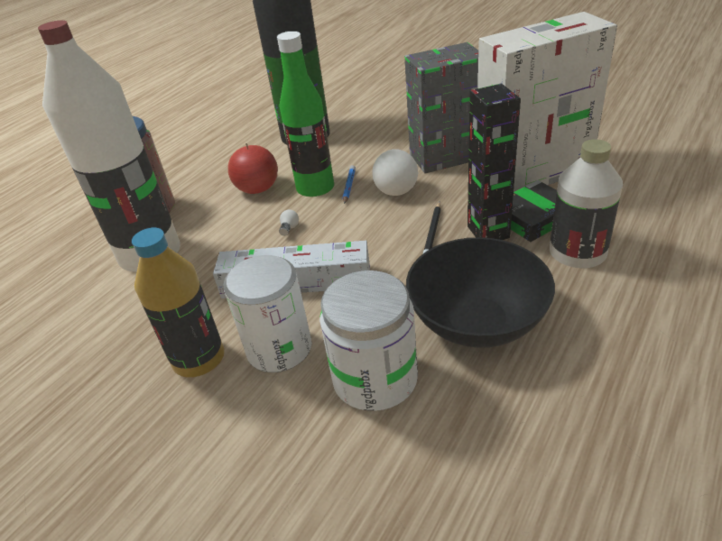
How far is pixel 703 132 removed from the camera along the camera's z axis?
0.93 metres

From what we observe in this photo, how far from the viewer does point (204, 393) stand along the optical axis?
62.9 cm

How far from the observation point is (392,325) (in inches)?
20.52

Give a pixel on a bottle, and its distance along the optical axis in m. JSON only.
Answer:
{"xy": [102, 145], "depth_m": 0.682}

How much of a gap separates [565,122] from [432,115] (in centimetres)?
18.3

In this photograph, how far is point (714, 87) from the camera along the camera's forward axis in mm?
1033

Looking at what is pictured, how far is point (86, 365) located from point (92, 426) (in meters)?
0.09

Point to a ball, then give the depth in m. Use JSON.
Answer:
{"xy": [394, 172], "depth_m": 0.831}

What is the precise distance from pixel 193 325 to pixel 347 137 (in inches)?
20.97

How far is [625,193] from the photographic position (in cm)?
82.5

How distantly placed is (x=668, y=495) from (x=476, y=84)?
58.1 centimetres

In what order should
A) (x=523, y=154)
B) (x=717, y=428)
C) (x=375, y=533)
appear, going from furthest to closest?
(x=523, y=154), (x=717, y=428), (x=375, y=533)

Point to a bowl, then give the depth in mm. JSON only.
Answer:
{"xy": [480, 290], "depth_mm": 697}

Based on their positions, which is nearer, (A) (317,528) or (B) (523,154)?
(A) (317,528)

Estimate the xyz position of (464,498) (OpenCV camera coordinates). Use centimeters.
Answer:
(8.9, 19.7, 51.2)

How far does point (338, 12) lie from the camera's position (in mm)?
1561

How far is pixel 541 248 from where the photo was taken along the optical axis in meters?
0.75

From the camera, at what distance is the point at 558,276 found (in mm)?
711

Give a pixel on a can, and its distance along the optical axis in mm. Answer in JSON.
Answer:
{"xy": [269, 312], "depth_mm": 580}

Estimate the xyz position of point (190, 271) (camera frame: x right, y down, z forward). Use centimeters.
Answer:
(-16.9, 0.1, 59.0)

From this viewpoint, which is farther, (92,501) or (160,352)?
(160,352)
